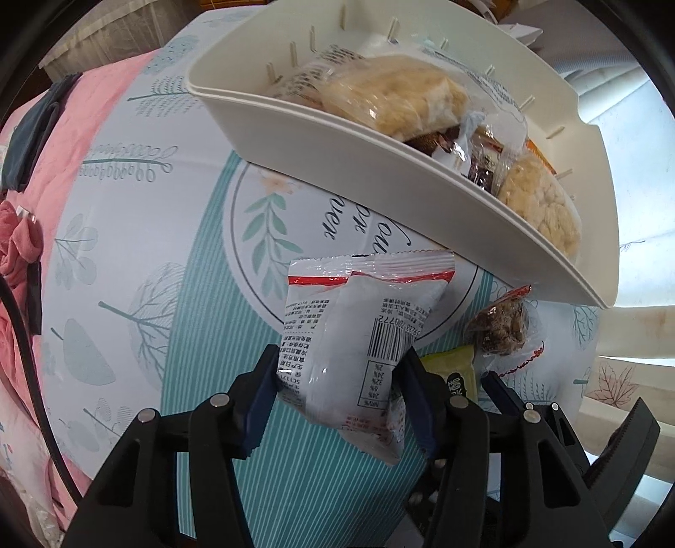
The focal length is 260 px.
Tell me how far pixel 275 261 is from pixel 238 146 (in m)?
0.083

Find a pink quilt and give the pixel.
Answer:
(63,168)

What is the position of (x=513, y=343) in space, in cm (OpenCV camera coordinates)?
(12.6, 4.1, 15.0)

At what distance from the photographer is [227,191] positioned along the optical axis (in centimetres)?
16.9

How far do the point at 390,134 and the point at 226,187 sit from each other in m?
0.124

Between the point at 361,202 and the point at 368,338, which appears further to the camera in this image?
the point at 361,202

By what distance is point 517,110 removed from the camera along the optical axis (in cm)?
13.7

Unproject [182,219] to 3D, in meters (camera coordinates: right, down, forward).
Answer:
(-0.114, -0.050, 0.165)

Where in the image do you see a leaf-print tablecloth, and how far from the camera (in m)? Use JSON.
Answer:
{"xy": [147, 252], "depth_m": 0.160}

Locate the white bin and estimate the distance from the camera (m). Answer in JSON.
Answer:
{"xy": [379, 168], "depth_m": 0.113}

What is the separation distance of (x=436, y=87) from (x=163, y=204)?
0.202 metres

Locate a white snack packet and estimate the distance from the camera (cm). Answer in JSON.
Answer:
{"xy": [359, 332], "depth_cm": 9.9}

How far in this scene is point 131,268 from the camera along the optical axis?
158 millimetres

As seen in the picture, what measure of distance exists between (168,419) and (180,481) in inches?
6.69

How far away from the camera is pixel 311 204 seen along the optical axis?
0.572 ft

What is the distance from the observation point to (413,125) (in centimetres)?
10.4

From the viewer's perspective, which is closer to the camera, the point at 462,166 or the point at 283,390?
the point at 283,390

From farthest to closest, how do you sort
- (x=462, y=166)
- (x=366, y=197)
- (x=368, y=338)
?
(x=366, y=197) > (x=462, y=166) > (x=368, y=338)

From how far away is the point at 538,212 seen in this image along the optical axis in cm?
11.5

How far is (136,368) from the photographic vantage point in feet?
0.503

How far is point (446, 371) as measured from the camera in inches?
6.44
